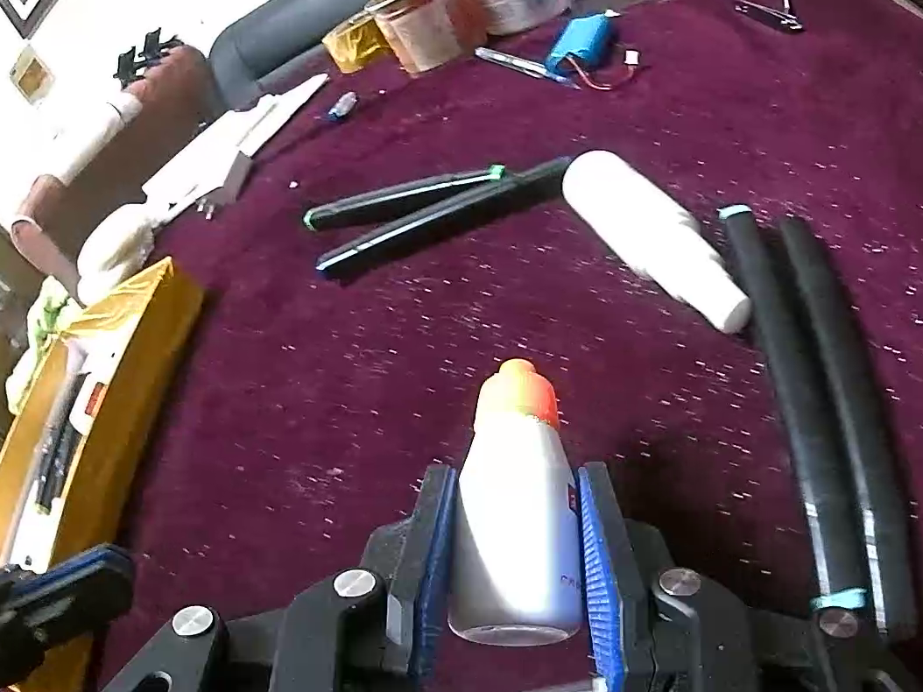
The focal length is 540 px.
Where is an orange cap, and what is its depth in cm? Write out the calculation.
Position in the image: (517, 394)
Edges: (481, 389), (555, 394)
Apparent size = √((555 - 481)² + (394 - 389)²) = 74 px
Actual size ≈ 1.9 cm
Depth = focal length · actual size / apparent size = 540 · 1.9 / 74 = 13.9 cm
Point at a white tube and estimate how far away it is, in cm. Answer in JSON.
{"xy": [658, 240], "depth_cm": 18.0}
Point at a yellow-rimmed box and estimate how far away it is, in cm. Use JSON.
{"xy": [101, 432], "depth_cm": 25.0}
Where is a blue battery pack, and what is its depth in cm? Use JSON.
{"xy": [580, 47], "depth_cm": 31.5}
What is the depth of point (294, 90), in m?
0.604
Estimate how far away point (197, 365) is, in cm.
30.7
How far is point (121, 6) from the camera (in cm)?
138.5
